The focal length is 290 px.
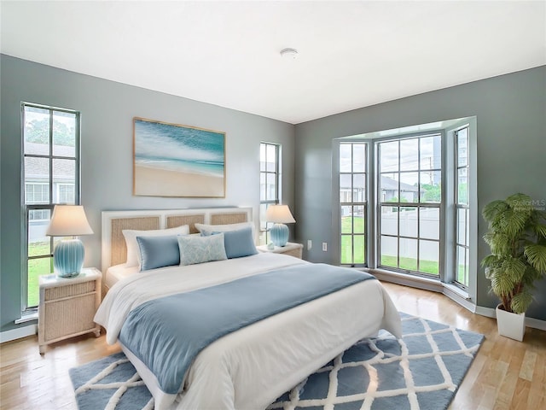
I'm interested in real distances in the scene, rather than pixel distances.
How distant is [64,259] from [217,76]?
7.46 feet

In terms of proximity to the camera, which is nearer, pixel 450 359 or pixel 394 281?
pixel 450 359

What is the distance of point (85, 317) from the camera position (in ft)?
8.76

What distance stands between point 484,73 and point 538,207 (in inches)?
56.7

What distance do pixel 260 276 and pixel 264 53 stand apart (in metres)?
1.94

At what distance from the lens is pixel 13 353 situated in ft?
8.01

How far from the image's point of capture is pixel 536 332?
2820 mm

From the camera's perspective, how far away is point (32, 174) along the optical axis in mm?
2779

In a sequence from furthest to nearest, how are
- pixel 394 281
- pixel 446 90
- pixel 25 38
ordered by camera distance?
pixel 394 281 > pixel 446 90 > pixel 25 38

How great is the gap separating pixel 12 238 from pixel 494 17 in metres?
4.26

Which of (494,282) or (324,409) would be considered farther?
(494,282)

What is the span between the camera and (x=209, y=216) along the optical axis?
3.88m

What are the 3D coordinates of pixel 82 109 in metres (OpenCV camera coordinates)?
(-1.94, -0.97, 2.98)

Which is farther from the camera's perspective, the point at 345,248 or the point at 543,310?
the point at 345,248

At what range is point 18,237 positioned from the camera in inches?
105

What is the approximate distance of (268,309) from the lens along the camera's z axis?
6.15 feet

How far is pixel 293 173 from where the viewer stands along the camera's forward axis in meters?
5.13

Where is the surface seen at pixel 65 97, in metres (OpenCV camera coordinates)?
(-2.04, -1.05, 2.89)

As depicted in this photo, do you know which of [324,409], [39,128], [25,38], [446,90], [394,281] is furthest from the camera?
[394,281]

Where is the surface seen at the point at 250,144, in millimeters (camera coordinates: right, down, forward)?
(-344, -916, 4480)

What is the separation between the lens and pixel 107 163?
3.15m

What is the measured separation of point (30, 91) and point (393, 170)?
4.44 meters

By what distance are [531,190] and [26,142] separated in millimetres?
4861
